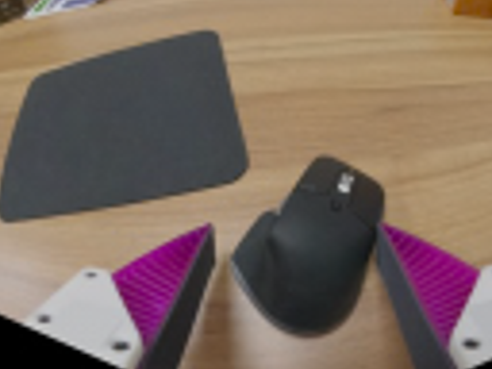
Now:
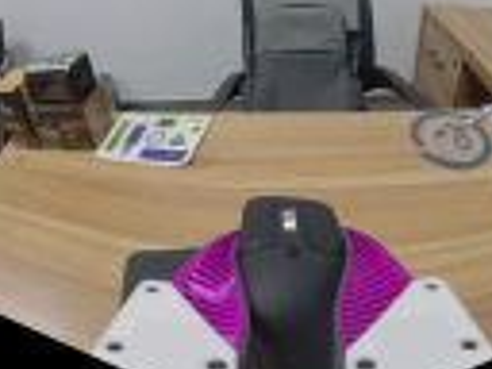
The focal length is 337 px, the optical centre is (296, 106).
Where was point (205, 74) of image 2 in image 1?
out of view
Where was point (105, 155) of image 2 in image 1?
[33, 15]
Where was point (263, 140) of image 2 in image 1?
out of view
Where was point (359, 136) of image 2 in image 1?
out of view
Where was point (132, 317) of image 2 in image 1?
on the gripper
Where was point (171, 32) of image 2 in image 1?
out of view
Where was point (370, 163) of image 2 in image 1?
out of view
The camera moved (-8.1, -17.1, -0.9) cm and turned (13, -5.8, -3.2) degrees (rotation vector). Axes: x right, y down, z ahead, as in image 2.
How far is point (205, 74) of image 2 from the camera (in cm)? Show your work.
In image 1: out of view, so can't triangulate
Depth ≈ 186.7 cm
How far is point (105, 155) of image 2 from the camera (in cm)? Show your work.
In image 1: (33, 15)
Lens distortion: too large to triangulate
Depth ≈ 54.2 cm
